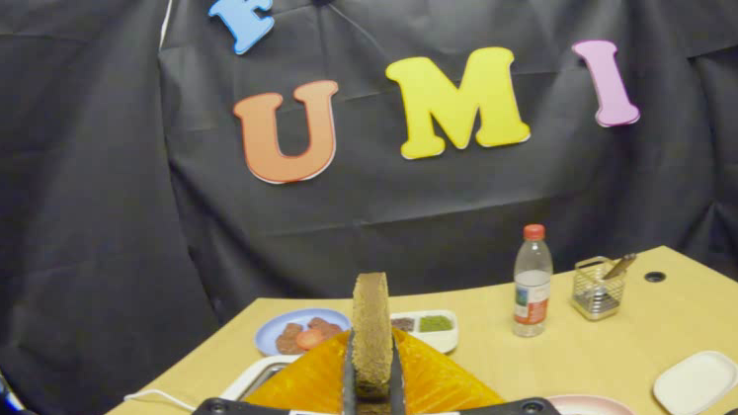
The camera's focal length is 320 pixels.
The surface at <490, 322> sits 55.9 centimetres from the camera.
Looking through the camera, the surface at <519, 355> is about 43.2 centimetres away.
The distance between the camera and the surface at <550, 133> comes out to 74.7 centimetres.
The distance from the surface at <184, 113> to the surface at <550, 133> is 106.4 centimetres.
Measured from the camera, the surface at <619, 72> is 64.2 centimetres away.
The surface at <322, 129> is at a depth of 84.8 centimetres.
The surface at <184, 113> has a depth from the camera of 80.0 centimetres.
